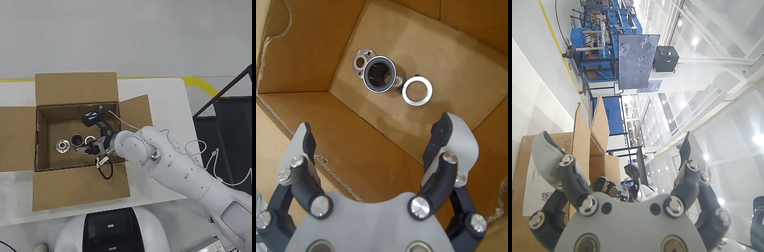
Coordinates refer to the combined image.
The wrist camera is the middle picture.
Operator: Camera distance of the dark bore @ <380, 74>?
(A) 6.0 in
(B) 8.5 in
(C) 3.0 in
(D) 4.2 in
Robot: (B)
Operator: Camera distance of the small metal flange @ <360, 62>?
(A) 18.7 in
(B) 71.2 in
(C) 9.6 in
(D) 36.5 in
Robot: (C)
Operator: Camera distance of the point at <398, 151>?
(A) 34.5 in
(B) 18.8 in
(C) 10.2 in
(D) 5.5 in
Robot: (C)
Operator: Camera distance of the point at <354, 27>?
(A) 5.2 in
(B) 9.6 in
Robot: (B)
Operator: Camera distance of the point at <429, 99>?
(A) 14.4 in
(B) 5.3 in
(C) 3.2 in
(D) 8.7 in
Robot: (D)
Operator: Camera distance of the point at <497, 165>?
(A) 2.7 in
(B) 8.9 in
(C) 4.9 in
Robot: (C)
